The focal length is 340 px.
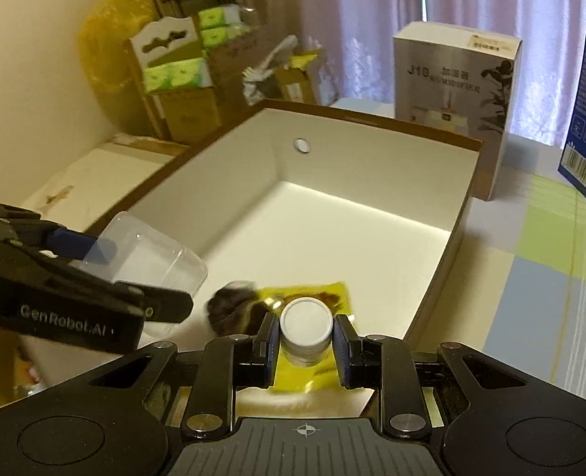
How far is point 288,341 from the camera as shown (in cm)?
12.9

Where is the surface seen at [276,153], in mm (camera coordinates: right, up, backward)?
(-20, 104, -420)

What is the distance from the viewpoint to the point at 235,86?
1069 mm

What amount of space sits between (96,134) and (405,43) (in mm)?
1504

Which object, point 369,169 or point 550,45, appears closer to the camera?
point 369,169

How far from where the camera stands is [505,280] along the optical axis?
0.951 feet

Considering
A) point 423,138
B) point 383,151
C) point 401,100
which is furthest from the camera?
point 401,100

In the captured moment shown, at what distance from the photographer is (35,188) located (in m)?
1.223

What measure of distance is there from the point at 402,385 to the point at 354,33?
158.8cm

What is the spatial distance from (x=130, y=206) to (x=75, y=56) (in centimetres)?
137.7

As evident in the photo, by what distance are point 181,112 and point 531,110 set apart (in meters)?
1.325

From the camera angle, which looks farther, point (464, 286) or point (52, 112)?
point (52, 112)

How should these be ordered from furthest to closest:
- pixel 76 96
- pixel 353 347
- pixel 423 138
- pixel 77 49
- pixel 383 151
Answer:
pixel 76 96
pixel 77 49
pixel 383 151
pixel 423 138
pixel 353 347

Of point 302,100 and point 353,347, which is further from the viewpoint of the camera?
point 302,100

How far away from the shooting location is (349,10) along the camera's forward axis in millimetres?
1258

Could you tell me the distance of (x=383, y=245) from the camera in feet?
1.137

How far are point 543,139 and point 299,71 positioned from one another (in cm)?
101.0

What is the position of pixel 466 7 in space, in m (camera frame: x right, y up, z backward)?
(0.644, 0.873, -0.974)

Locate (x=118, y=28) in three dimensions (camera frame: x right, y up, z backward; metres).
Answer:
(-0.681, 0.803, -1.030)

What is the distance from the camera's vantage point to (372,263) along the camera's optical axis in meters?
0.333

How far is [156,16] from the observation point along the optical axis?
117.5 centimetres

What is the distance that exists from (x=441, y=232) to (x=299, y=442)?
0.334 m

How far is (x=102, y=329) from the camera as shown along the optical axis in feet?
0.403
